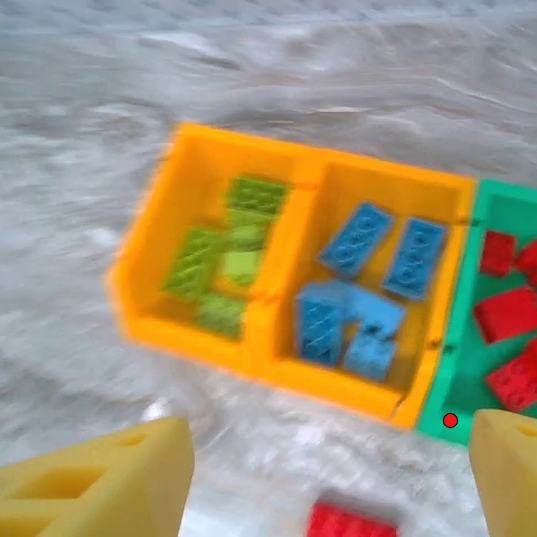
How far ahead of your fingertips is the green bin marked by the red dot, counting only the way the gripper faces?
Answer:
5.9 in.
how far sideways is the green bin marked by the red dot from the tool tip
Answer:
Right: 3.3 in.
